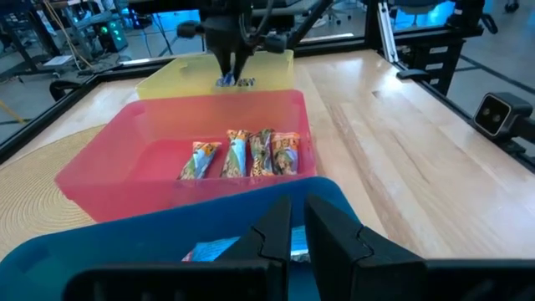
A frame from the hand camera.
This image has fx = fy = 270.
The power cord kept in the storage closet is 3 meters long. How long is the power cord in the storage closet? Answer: The power cord is 3 meters long.
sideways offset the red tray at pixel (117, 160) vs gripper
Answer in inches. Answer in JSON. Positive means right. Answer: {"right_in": -8}
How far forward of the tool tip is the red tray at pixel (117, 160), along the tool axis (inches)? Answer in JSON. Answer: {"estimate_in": 8}
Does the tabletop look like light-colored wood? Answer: Yes, it does.
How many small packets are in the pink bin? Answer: Four packets.
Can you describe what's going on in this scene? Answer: A robot gripper is held over a blue bin on a pale wooden table, with a pink bin and a yellow bin lined up beyond it. Small shiny packets sit in the pink bin, and another robot arm reaches down over the yellow one. Cables and other equipment are visible on the floor behind the table.
